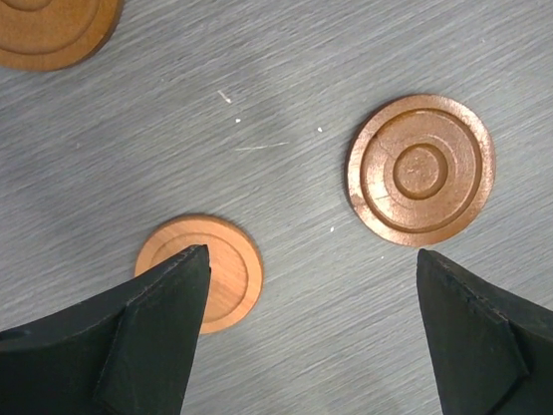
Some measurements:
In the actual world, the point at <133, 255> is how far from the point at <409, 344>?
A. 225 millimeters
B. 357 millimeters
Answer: A. 225 millimeters
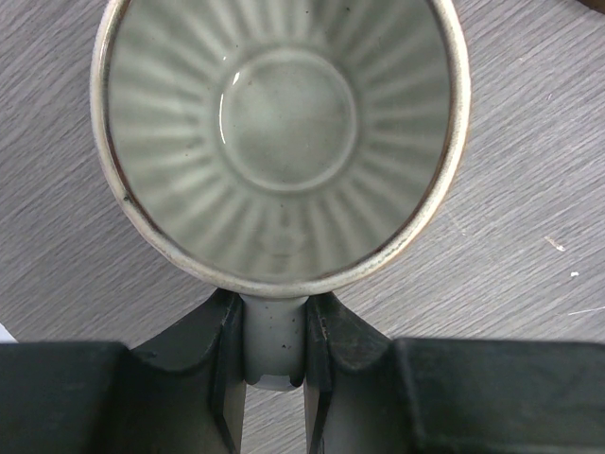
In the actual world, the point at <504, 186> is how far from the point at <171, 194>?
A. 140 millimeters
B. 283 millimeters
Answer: A. 140 millimeters
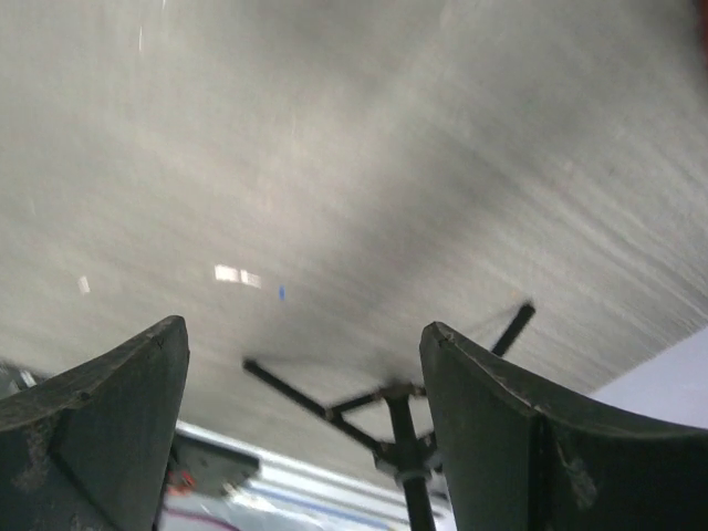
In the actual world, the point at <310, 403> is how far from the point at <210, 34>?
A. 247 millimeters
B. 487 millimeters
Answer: A. 247 millimeters
